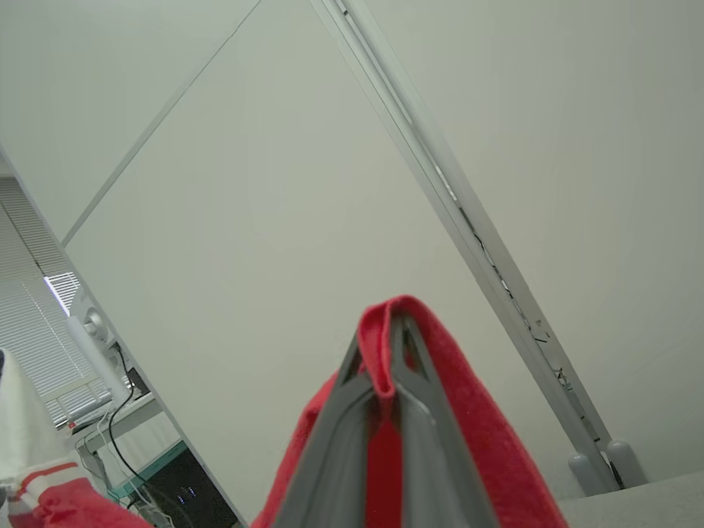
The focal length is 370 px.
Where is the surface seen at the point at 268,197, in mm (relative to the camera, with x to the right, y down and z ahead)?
(-155, -126, 721)

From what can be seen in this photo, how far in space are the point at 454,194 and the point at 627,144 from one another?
252 mm

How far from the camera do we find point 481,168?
0.594 metres

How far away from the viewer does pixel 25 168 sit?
951mm

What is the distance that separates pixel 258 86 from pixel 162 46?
20.7cm

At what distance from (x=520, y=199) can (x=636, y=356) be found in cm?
30.9

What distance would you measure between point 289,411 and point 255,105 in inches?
25.12

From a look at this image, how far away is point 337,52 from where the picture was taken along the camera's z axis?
0.592m

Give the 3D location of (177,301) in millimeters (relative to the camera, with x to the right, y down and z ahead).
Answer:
(-393, 85, 881)

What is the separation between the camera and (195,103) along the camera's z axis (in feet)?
2.362

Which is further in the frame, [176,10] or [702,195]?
[176,10]

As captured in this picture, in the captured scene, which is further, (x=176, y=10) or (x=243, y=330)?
(x=243, y=330)

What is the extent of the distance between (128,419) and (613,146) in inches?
49.85

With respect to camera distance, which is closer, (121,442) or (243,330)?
(243,330)

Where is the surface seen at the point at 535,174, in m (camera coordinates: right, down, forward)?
(0.285, -0.140, 0.558)

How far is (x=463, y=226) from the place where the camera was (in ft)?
1.956

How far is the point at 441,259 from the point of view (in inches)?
23.86

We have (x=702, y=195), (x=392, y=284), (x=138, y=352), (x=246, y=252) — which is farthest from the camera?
(x=138, y=352)

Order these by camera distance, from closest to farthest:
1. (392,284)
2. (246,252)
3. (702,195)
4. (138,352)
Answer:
(702,195)
(392,284)
(246,252)
(138,352)

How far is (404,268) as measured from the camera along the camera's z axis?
0.646 m

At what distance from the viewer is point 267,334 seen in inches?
32.12

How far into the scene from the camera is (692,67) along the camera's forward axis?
16.91 inches

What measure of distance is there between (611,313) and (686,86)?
0.332m
